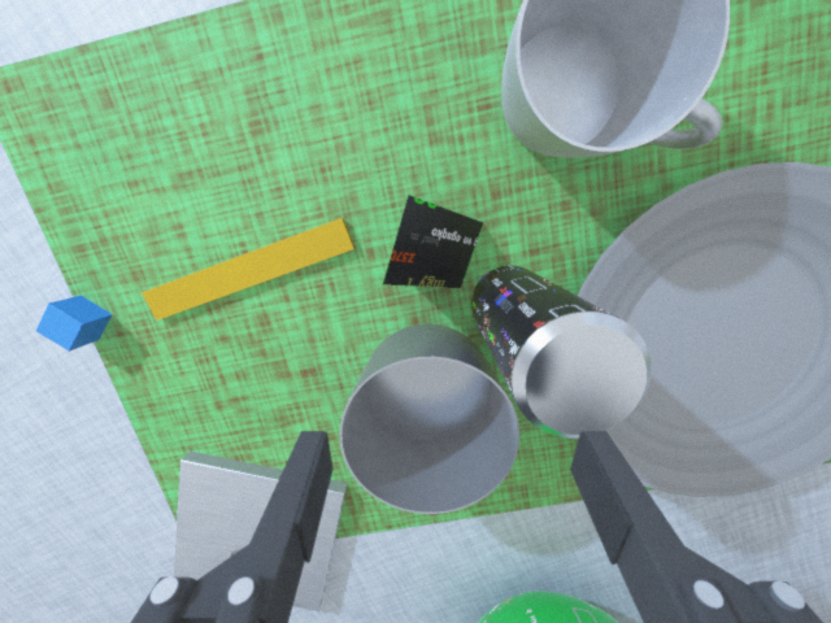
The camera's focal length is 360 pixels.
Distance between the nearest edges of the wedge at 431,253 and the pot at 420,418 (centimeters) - 3.0 centimetres
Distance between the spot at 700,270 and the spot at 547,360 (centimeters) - 19.7 centimetres
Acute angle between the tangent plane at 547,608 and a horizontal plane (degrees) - 68°
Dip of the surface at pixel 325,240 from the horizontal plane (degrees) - 0°
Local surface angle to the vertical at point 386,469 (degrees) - 2°
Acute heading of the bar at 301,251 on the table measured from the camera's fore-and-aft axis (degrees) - 66°
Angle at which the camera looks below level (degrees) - 75°
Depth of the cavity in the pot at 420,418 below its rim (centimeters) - 7.0 centimetres
